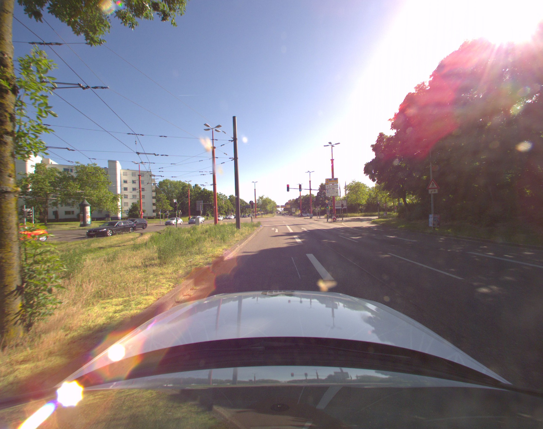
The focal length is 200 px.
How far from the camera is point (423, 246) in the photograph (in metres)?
8.95

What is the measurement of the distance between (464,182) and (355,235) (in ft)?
31.6

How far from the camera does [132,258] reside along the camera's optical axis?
6302mm

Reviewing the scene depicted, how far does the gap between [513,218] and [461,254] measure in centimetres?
936

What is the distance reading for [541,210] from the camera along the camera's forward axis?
38.9 ft

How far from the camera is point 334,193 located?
3292 centimetres

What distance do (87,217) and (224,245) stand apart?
150ft

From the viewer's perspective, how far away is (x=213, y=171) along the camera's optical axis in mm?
25243

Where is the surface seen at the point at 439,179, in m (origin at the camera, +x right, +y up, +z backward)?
(12.66, 2.54, -15.64)

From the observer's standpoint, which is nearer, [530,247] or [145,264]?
[145,264]

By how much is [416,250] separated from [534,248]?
4666 mm

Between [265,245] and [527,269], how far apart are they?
8.35m

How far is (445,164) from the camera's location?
50.9 feet

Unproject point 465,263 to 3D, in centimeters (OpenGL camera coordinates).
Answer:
(551, -142, -589)

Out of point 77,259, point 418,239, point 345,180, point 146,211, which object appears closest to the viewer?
point 77,259

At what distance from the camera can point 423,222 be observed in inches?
751

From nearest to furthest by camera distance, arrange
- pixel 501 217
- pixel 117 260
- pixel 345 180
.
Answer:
pixel 117 260 → pixel 501 217 → pixel 345 180

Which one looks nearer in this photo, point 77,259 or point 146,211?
point 77,259

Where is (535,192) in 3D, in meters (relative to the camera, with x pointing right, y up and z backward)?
(18.11, 1.41, -14.13)

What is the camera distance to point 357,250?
805cm

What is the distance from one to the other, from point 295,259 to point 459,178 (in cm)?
1428

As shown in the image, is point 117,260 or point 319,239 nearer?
point 117,260

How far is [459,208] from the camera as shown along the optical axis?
1566cm
